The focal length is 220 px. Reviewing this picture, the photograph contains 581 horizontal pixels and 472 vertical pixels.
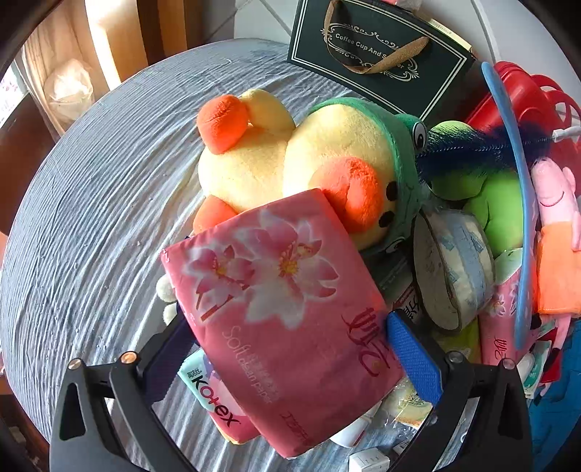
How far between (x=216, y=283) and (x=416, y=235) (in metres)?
0.18

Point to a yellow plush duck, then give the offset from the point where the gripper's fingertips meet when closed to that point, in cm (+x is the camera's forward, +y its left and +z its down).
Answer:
[290,163], offset (-0.2, -0.1, -8.4)

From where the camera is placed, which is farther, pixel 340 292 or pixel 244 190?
pixel 244 190

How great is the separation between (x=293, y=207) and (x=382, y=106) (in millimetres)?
337

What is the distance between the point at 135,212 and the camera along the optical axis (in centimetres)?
19.0

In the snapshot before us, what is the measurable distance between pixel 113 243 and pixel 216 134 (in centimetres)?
16.1

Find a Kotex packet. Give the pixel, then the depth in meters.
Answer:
(214, 403), 0.110 meters

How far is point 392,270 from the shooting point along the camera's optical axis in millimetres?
188

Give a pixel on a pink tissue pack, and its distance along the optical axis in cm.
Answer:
(283, 309), 9.1 cm

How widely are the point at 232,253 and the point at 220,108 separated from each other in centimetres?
9.2

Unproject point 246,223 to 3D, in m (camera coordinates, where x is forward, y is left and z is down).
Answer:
(0.097, 0.019, -0.010)

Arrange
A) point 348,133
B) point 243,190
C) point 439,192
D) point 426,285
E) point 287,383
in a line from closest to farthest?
point 287,383, point 348,133, point 243,190, point 426,285, point 439,192

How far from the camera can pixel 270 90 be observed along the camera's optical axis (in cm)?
27.9

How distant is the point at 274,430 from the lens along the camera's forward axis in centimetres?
7.3

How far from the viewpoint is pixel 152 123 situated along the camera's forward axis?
0.23 m

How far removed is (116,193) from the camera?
0.19 meters

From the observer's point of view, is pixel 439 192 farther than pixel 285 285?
Yes

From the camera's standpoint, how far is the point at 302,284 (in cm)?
9.6

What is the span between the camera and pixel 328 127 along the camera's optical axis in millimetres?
117

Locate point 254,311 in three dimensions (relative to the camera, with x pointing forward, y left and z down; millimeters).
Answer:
(88, 14, 27)
